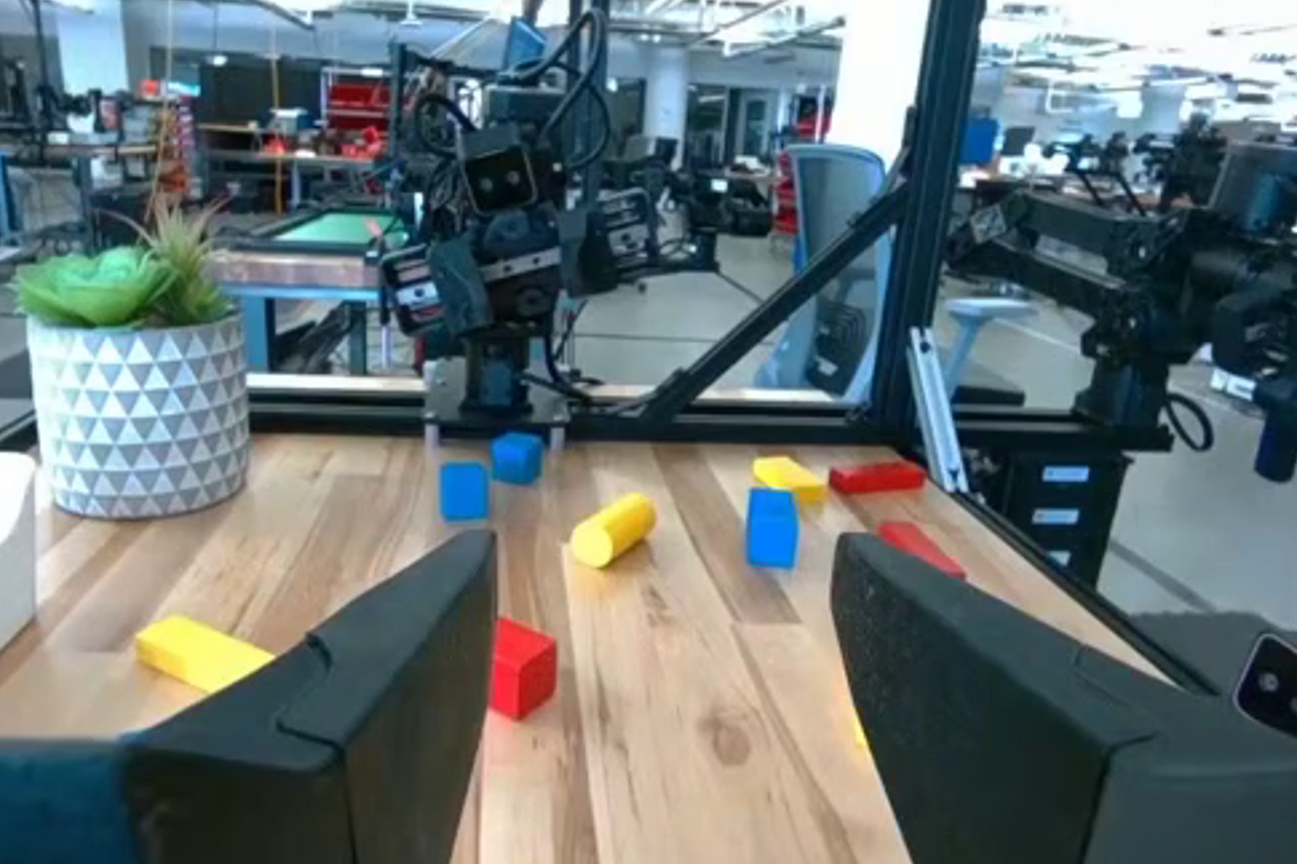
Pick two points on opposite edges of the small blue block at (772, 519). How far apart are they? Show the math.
Physical size ≈ 5.1 cm
Edge pixels: (772, 490), (772, 565)
Size in pixels = 565 - 490 = 75 px
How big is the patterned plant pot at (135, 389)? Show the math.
Physical size ≈ 12.3 cm
Edge pixels: (137, 332), (142, 517)
Size in pixels = √((142 - 137)² + (517 - 332)²) = 185 px
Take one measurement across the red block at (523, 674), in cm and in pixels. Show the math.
Physical size ≈ 4.1 cm
Edge pixels: (520, 718), (527, 628)
Size in pixels = √((527 - 520)² + (718 - 628)²) = 90 px
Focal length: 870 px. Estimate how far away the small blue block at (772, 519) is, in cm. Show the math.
Depth = focal length · physical size / size in pixels = 870 · 5.1 / 75 = 59.2 cm
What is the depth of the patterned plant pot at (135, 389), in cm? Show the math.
Depth = focal length · physical size / size in pixels = 870 · 12.3 / 185 = 57.8 cm
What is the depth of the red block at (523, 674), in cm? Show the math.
Depth = focal length · physical size / size in pixels = 870 · 4.1 / 90 = 39.6 cm
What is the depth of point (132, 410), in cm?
54.7
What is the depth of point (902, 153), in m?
0.744
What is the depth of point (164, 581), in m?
0.499
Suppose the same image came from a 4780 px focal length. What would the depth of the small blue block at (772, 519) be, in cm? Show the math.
Depth = focal length · physical size / size in pixels = 4780 · 5.1 / 75 = 325.0 cm
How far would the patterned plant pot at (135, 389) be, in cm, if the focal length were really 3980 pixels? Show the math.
Depth = focal length · physical size / size in pixels = 3980 · 12.3 / 185 = 264.6 cm
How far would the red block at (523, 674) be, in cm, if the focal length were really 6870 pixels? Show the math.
Depth = focal length · physical size / size in pixels = 6870 · 4.1 / 90 = 313.0 cm
